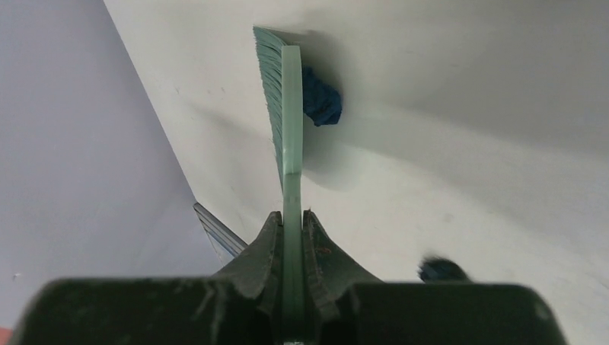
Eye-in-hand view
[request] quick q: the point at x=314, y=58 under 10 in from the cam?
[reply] yes
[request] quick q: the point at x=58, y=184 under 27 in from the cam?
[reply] yes
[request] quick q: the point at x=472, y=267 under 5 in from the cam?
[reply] no
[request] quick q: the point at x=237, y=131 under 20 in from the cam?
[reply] yes
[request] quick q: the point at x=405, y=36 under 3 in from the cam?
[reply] no
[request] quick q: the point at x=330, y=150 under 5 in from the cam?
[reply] no
